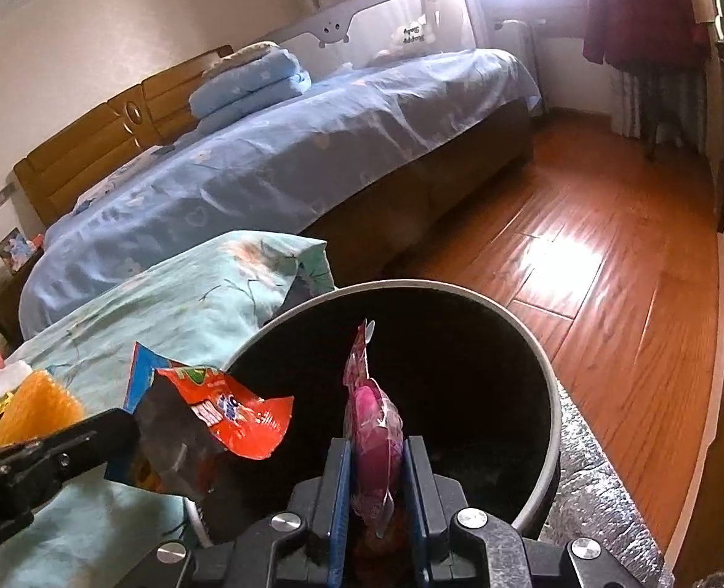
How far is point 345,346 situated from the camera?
26.7 centimetres

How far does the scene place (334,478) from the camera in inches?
3.42

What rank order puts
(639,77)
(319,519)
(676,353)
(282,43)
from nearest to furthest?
(319,519), (676,353), (639,77), (282,43)

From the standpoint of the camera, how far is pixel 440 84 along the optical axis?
0.95m

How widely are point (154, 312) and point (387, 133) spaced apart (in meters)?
0.72

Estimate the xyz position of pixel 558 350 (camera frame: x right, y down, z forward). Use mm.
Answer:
(406, 105, 705)

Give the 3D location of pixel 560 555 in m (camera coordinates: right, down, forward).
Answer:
(0.042, 0.053, 0.057)

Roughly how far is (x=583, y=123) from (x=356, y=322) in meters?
2.20

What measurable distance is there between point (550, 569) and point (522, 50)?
2.15 m

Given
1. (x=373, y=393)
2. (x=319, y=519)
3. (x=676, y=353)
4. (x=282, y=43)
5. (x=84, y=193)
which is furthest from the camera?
(x=282, y=43)

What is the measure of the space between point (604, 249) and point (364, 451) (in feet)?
3.50

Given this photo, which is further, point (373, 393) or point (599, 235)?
point (599, 235)

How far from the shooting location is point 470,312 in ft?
0.73

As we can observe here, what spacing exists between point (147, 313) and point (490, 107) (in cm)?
121.2

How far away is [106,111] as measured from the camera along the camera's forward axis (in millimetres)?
1847

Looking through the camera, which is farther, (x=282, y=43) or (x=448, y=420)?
(x=282, y=43)

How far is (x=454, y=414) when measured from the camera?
26.0 cm

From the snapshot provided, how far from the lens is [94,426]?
0.11m

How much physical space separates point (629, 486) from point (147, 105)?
2922 millimetres

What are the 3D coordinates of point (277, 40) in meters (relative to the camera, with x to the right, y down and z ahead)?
(-0.548, -1.678, 2.042)

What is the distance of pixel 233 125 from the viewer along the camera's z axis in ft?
4.54

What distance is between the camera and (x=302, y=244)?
1.323ft

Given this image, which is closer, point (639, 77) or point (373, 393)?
point (373, 393)
